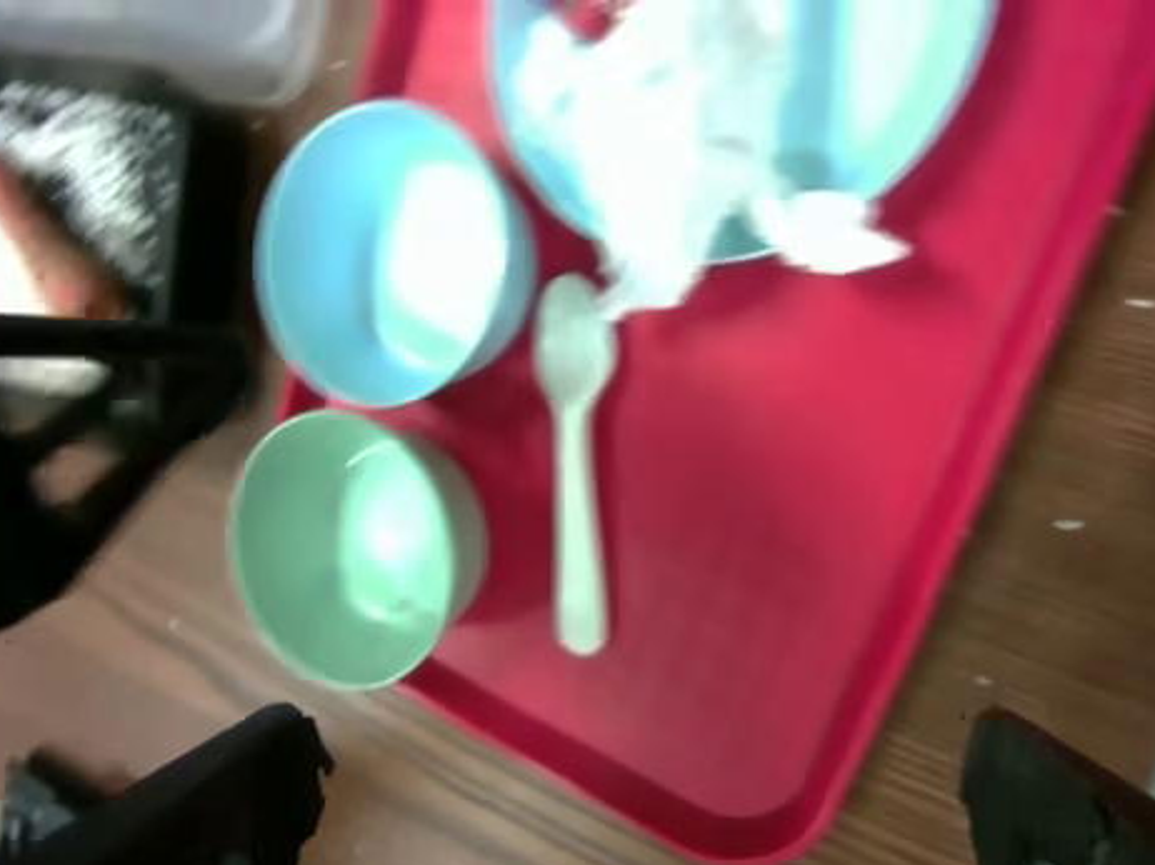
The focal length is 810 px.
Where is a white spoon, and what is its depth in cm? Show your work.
Pixel: (573, 501)
Edges: (576, 276), (576, 653)
Apparent span = 653 − 276 = 377 px
True span ≈ 16.0 cm
Depth = focal length × true span ÷ apparent span = 810 × 16.0 ÷ 377 = 34.4 cm
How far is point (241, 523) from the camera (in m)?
0.364
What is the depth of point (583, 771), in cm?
35.7
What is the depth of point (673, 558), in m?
0.339
